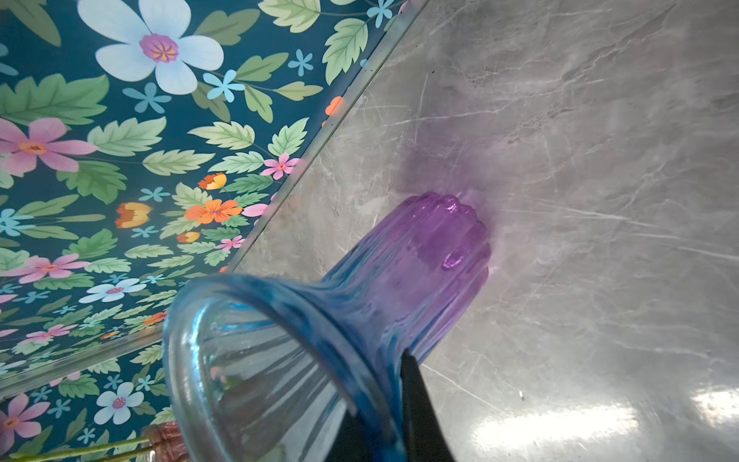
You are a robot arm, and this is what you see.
Input: I'd like the distance from the camera to the marble table at pixel (599,160). Answer in a sentence.
Output: The depth is 19.8 cm.
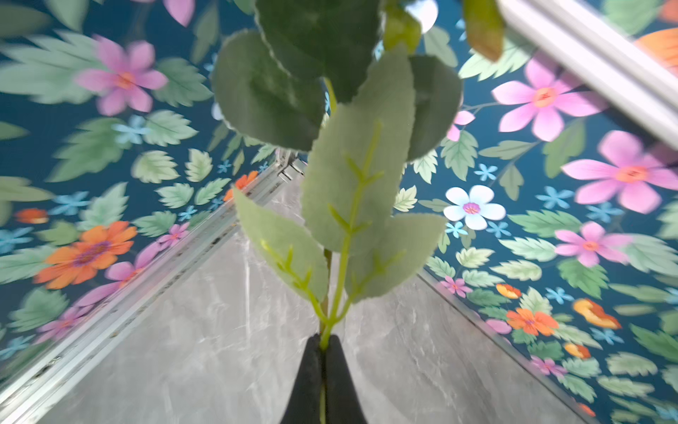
Input: I'd like the distance from the camera to the spot at (88,318). Answer in a sentence.
Output: The depth is 34.0 cm.
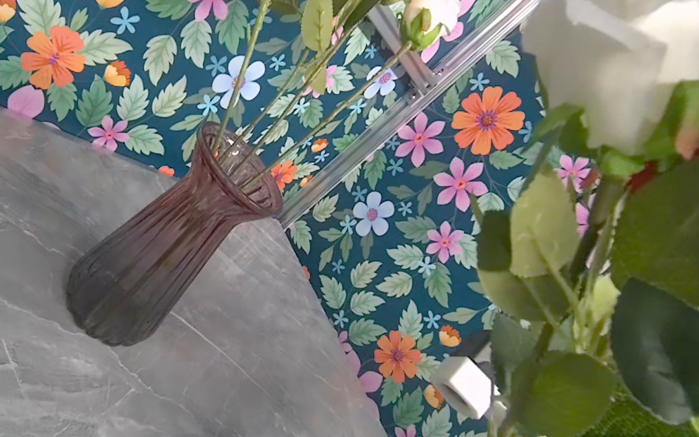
Input: I'd like the distance from the camera to the white rose at pixel (625,37). Answer in a sentence.
Output: The depth is 15.0 cm.
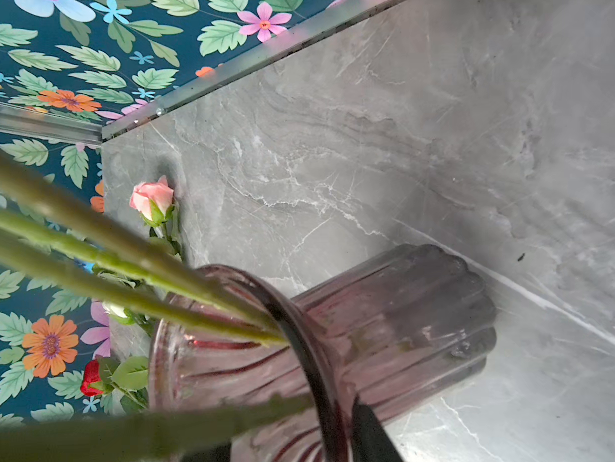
Input: I'd like the distance from the camera to the vase at pixel (304,356). Answer in a sentence.
Output: The depth is 10.0 cm.
